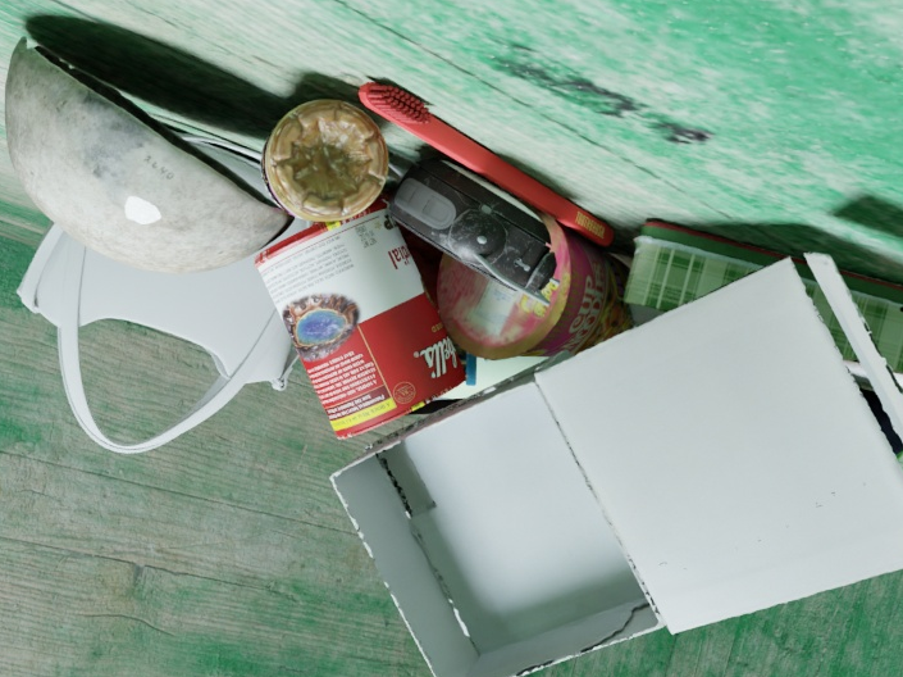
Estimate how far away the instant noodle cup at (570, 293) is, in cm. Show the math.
Edges: (436, 286), (623, 286)
Physical size ≈ 11.7 cm
Apparent size = 623 − 436 = 187 px
Focal length ≈ 1180 px
Depth = focal length × physical size ÷ apparent size = 1180 × 11.7 ÷ 187 = 73.8 cm
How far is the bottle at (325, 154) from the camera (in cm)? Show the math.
Edges: (262, 161), (388, 161)
Physical size ≈ 6.9 cm
Apparent size = 388 − 262 = 126 px
Depth = focal length × physical size ÷ apparent size = 1180 × 6.9 ÷ 126 = 64.6 cm
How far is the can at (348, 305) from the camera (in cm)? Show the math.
Edges: (313, 225), (404, 415)
Physical size ≈ 12.4 cm
Apparent size = √((404 − 313)² + (415 − 225)²) = 211 px
Depth = focal length × physical size ÷ apparent size = 1180 × 12.4 ÷ 211 = 69.3 cm
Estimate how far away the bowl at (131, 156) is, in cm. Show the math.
Edges: (12, 52), (281, 233)
Physical size ≈ 18.4 cm
Apparent size = √((281 − 12)² + (233 − 52)²) = 324 px
Depth = focal length × physical size ÷ apparent size = 1180 × 18.4 ÷ 324 = 67.0 cm
